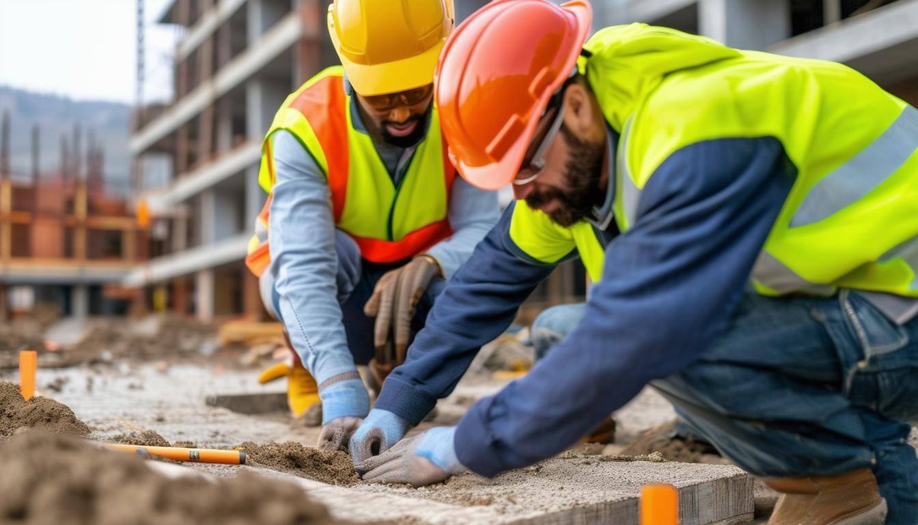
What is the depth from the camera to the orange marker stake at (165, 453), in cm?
220.5
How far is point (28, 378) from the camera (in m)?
3.342
